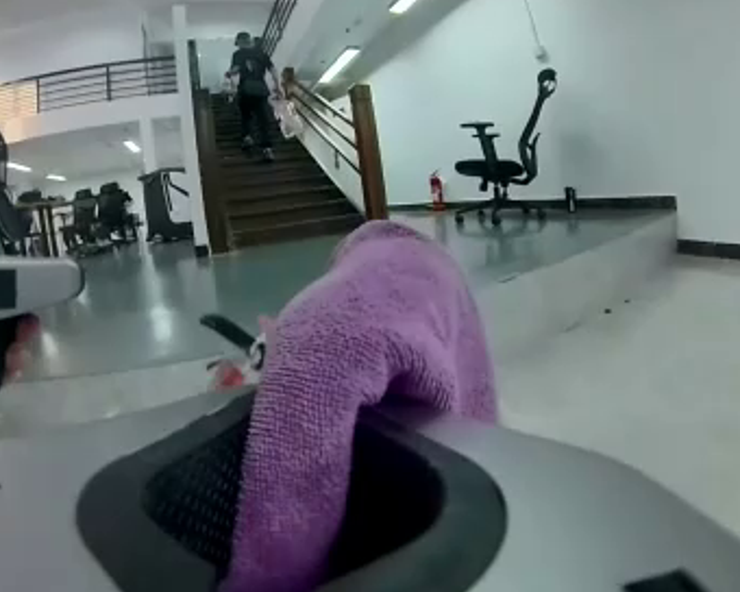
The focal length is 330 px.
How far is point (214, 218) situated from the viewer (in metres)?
2.138

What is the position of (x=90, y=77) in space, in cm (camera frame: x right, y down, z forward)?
(-503.1, -381.7, 377.6)

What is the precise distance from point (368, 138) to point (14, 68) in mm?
7074

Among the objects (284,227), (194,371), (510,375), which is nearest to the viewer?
(194,371)

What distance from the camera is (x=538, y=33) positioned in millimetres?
2055

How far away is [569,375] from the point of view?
3.258 feet

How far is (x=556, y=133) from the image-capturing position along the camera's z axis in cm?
232.3

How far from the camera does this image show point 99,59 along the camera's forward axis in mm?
3776

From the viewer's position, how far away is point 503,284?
0.996 m

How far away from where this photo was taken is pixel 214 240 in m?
2.172

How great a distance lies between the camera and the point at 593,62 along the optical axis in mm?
1835

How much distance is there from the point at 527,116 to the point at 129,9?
7.121m

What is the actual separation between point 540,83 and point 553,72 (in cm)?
12.0

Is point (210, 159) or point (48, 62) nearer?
point (210, 159)

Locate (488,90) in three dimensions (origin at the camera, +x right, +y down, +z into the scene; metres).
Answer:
(1.186, -1.848, 2.682)

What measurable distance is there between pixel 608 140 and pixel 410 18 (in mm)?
2700

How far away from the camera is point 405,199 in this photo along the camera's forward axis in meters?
4.323

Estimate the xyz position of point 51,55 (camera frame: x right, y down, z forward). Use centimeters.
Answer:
(-582.2, -422.4, 325.7)

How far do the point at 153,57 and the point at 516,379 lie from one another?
705.4cm

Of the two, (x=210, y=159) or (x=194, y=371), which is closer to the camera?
(x=194, y=371)

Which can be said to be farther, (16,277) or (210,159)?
(210,159)

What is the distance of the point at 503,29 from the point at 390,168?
2386 millimetres

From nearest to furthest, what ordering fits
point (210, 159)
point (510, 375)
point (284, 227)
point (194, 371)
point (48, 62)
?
1. point (194, 371)
2. point (510, 375)
3. point (210, 159)
4. point (284, 227)
5. point (48, 62)
